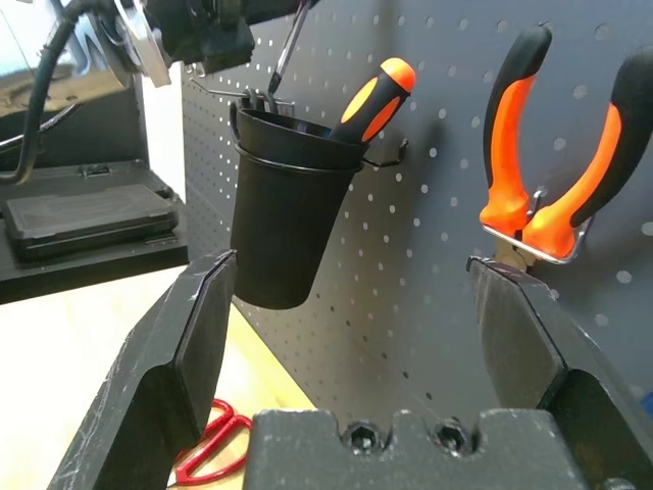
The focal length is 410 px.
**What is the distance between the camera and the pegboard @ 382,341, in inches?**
13.0 inches

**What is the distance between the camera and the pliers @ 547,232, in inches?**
6.8 inches

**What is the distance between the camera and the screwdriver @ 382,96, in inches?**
8.7 inches

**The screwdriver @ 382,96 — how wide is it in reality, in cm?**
2.3 centimetres

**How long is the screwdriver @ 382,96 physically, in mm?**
53 millimetres

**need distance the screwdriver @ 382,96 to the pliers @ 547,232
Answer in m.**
0.110 metres

